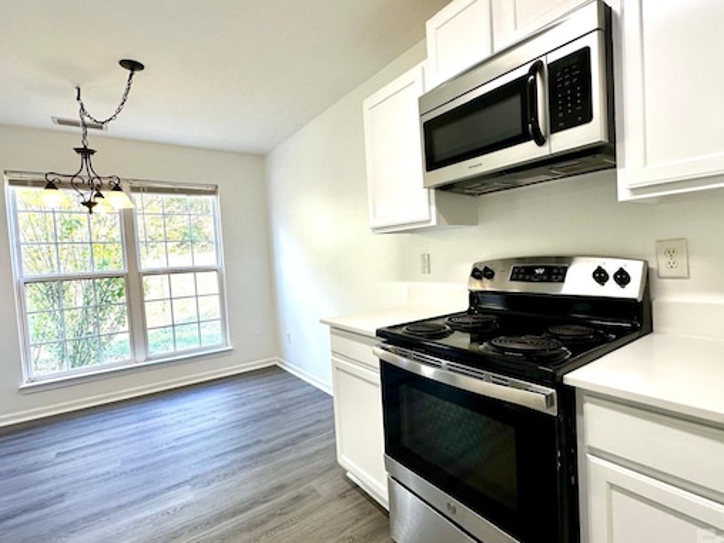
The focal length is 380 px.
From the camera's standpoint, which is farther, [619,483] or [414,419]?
[414,419]

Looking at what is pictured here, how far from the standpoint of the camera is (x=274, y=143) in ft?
13.2

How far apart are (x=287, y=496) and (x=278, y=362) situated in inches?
100

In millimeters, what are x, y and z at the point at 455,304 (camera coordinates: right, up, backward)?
(515, -178, -2045)

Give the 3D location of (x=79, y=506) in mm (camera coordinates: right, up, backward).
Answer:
(-1505, -1261, -2164)

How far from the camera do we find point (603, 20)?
1.04m

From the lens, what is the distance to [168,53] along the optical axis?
227cm

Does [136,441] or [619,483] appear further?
[136,441]

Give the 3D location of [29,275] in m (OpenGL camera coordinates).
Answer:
(-2.85, -0.04, -3.51)

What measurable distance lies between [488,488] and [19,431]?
3.79 meters

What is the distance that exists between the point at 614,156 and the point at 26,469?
3701 millimetres

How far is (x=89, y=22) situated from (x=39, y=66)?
690mm

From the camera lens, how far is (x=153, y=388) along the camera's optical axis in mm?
3945

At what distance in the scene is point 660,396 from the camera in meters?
0.77

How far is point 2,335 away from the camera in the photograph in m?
3.39

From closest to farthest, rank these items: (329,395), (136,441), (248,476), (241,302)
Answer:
(248,476) → (136,441) → (329,395) → (241,302)

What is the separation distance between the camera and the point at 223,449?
8.60 feet

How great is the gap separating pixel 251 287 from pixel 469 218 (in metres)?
3.20

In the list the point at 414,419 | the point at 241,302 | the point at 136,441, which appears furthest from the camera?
the point at 241,302

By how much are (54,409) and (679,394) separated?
447 centimetres

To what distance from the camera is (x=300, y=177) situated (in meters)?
3.70

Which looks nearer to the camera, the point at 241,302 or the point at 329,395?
the point at 329,395

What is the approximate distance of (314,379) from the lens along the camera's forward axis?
3.74 metres
